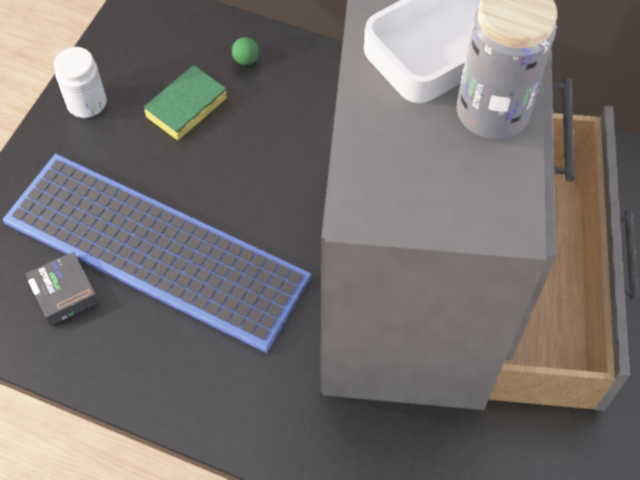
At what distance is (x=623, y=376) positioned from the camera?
3.884 feet

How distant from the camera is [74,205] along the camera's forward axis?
143.1cm

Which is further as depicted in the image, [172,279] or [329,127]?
[329,127]

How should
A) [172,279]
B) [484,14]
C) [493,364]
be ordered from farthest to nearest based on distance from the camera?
[172,279] → [493,364] → [484,14]

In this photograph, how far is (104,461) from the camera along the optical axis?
2074 mm

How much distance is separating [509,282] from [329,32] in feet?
3.683

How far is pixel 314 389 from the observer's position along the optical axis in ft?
4.293

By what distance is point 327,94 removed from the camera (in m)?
1.551

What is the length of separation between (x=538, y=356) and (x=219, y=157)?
551 millimetres

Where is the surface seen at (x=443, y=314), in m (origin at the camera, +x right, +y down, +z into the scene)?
(0.132, 0.080, 1.062)

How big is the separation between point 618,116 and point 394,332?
0.953 metres

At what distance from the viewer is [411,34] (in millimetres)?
1075

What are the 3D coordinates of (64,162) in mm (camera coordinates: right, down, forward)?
(-379, -115, 1470)

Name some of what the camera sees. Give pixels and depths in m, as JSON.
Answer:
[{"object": "keyboard", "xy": [160, 251], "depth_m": 1.392}, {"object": "jar", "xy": [80, 82], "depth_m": 1.455}]

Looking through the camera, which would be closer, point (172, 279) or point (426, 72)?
point (426, 72)

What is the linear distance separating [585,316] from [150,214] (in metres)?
0.625

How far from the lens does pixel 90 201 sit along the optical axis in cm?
143.3

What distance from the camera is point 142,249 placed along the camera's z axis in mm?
1393
